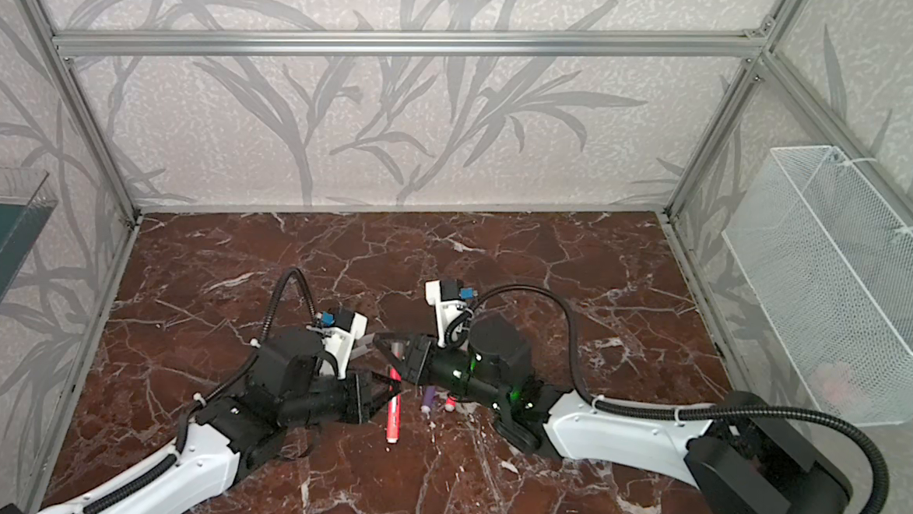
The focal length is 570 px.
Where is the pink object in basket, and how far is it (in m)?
(833, 389), 0.741 m
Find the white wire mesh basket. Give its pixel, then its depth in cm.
(887, 340), 62.0 cm
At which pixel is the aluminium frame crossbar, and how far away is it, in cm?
(72, 46), 95.3 cm
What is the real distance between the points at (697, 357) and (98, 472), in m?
1.017
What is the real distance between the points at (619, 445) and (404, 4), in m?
0.734
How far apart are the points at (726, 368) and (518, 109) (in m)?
0.600
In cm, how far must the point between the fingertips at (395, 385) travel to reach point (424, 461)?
17.5
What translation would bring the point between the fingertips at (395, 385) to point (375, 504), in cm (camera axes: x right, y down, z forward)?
-2.8, 18.9, 5.4
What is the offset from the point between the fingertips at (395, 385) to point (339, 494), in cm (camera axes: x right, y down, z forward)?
-8.2, 17.8, 6.5
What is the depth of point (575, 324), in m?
1.067
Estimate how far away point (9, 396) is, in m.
0.892
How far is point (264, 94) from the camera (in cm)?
106.3
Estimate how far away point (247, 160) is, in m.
1.183
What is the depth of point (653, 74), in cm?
104.3
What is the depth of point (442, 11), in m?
0.950
